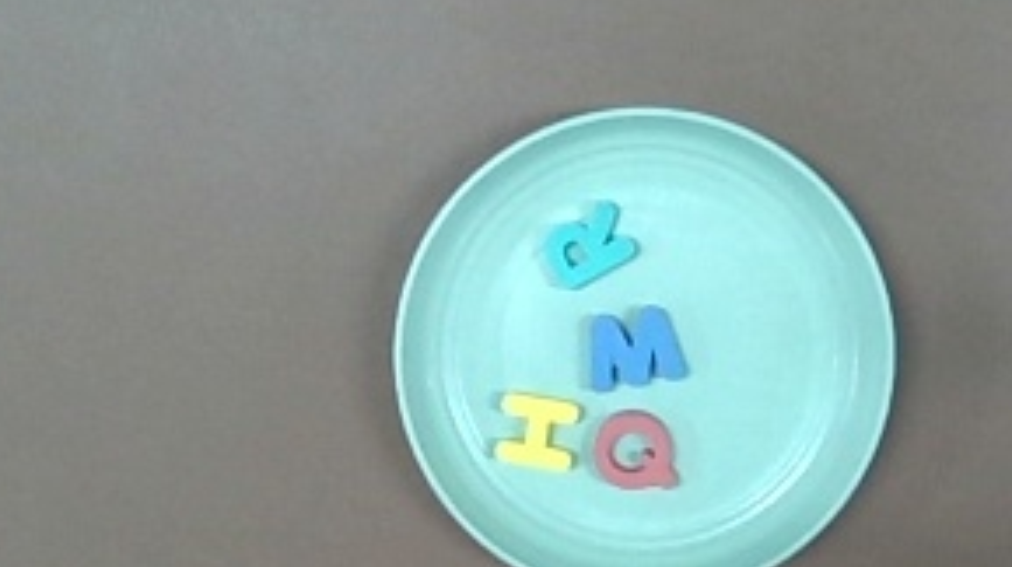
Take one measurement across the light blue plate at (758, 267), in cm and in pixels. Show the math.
Physical span ≈ 20.0 cm
Edges: (393, 355), (894, 355)
Span in the image = 894 - 393 = 501 px
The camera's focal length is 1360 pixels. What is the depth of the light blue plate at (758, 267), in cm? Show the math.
Depth = focal length * physical span / span in the image = 1360 * 20.0 / 501 = 54.3 cm
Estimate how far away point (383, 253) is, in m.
0.559
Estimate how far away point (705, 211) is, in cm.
55.0
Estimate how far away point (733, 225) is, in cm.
55.1
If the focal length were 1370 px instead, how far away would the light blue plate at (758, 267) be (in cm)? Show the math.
Depth = focal length * physical span / span in the image = 1370 * 20.0 / 501 = 54.7 cm
